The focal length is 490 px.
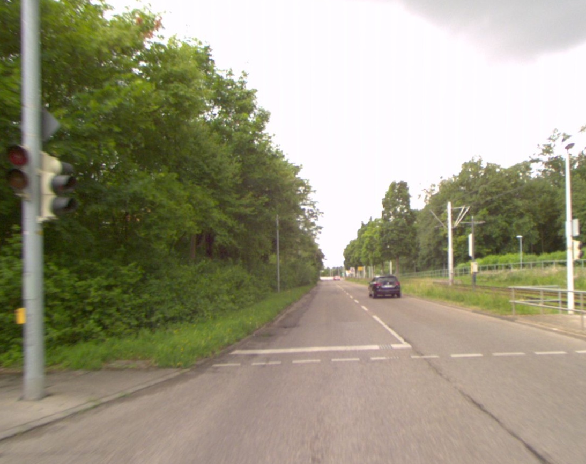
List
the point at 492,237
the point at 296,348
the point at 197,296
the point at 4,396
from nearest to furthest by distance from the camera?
the point at 4,396 < the point at 296,348 < the point at 197,296 < the point at 492,237

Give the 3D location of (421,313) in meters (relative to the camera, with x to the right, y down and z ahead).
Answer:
(5.24, 3.31, 19.12)

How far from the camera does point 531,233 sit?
70590 mm

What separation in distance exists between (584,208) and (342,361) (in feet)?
238

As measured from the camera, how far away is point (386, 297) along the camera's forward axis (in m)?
29.5

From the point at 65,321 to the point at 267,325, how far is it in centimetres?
663

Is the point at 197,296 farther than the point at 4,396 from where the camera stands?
Yes

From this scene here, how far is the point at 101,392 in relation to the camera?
7.24 m

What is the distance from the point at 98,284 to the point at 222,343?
2709mm

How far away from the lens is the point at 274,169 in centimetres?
2462

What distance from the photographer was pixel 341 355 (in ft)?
32.6

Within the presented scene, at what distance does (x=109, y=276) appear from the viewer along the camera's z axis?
33.8 ft

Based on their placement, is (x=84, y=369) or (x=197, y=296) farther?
(x=197, y=296)

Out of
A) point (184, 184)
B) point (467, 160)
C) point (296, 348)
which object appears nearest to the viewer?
point (296, 348)

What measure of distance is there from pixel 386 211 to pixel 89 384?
39.5 m

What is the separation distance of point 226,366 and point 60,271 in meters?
3.75

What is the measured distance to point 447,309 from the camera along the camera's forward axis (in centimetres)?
2090

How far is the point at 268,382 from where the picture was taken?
757 centimetres

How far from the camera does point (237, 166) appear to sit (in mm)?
18081

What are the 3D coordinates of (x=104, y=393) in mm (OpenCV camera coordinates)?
(-2715, 2367, 7192)

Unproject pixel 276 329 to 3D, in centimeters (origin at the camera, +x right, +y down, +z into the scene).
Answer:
(-45, 306, 1515)

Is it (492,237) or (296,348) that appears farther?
(492,237)

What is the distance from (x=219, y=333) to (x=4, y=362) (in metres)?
4.17
